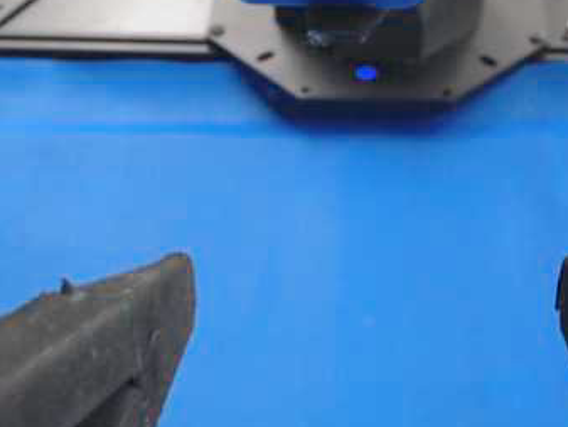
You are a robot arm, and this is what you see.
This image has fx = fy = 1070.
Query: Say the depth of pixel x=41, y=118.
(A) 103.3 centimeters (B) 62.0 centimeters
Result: (B) 62.0 centimeters
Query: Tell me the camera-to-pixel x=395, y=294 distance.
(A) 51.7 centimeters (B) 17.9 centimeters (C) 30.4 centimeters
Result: (A) 51.7 centimeters
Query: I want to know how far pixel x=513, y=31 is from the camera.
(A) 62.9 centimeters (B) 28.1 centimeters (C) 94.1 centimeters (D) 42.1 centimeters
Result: (A) 62.9 centimeters
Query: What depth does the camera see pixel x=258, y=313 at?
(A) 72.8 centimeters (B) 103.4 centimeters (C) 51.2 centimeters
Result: (C) 51.2 centimeters
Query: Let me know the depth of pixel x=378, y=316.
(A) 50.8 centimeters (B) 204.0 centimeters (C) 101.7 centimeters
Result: (A) 50.8 centimeters
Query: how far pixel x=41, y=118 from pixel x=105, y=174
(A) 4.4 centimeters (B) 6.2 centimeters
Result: (B) 6.2 centimeters
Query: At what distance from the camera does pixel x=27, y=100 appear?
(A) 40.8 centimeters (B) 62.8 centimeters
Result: (B) 62.8 centimeters
